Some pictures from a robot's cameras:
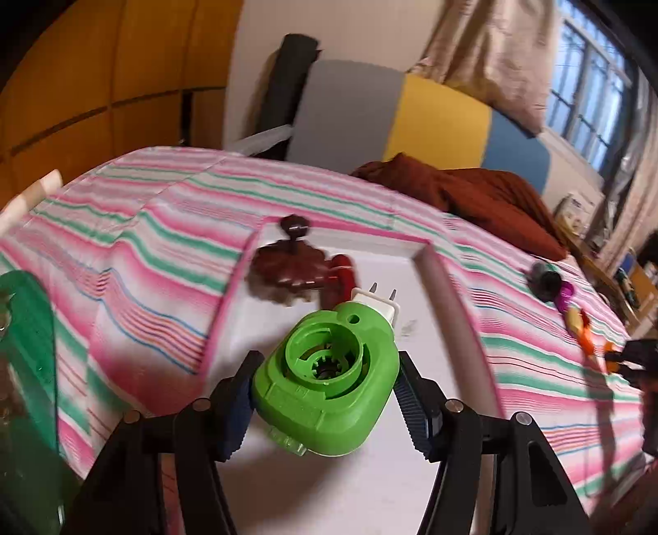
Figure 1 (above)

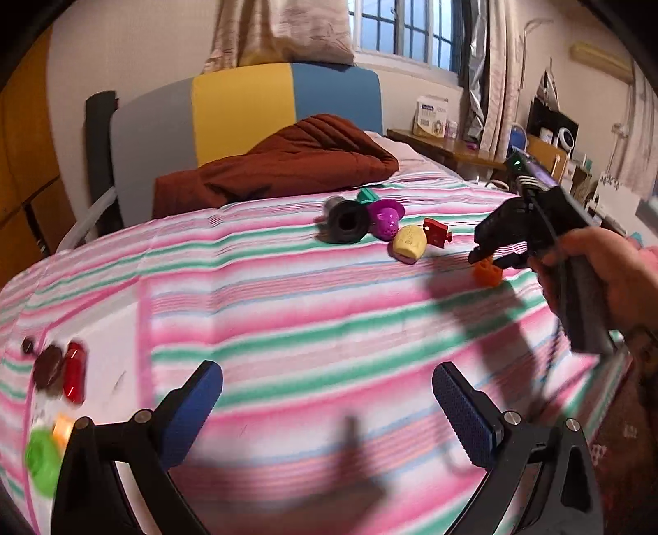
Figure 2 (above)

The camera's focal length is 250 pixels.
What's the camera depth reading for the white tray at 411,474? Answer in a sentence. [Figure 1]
I'd estimate 0.120 m.

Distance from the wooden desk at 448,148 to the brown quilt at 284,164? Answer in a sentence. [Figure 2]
That's roughly 0.842 m.

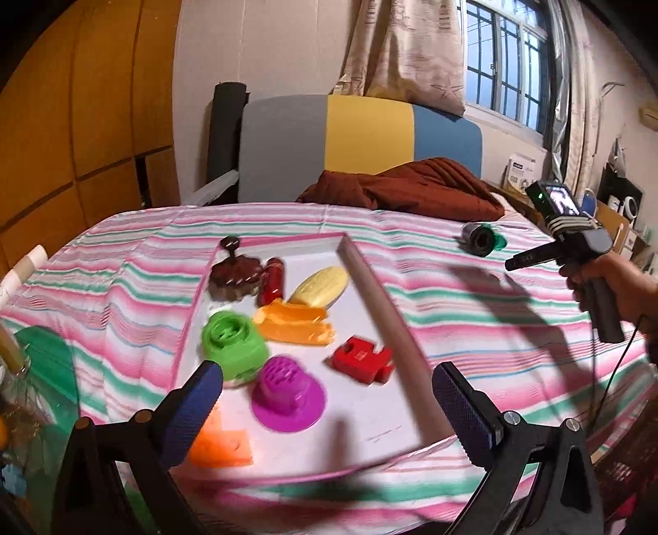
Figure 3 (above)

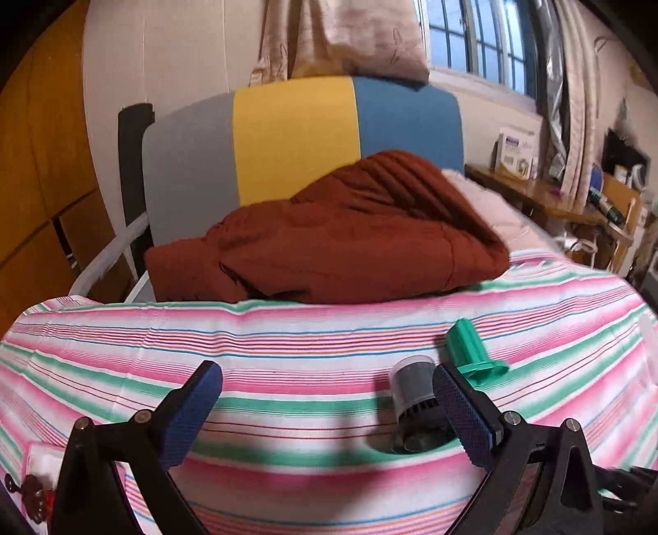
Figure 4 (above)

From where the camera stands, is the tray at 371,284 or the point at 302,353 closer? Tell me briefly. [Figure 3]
The point at 302,353, by the look of it.

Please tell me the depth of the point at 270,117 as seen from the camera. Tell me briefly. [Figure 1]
Looks like 0.912 m.

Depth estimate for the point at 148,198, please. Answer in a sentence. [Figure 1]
It's 0.305 m away.

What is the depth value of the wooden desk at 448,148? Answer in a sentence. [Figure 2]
I'd say 0.879 m.

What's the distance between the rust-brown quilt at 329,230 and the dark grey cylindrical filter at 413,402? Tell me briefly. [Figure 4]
Straight line: 0.242 m.

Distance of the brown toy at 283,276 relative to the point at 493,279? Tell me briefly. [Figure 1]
Best guess: 0.296 m.

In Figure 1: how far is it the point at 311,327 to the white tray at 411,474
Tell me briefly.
Looks like 0.116 m.

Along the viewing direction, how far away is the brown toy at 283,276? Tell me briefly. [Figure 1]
Roughly 0.187 m from the viewpoint.

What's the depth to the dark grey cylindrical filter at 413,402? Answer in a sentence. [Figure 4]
I'd say 0.149 m.

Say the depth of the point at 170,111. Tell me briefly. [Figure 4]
Roughly 0.697 m from the viewpoint.

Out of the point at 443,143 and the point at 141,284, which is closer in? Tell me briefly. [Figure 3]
Should be the point at 141,284.

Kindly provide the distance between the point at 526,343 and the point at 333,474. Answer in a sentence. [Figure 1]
They're about 0.259 m apart.

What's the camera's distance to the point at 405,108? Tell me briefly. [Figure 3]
0.882 m from the camera.

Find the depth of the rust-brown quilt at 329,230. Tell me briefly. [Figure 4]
About 0.330 m.

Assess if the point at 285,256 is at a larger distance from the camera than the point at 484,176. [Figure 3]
No.

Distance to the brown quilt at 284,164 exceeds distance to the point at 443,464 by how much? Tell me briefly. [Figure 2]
0.295 m behind.

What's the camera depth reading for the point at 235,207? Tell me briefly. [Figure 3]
Maybe 0.537 m.

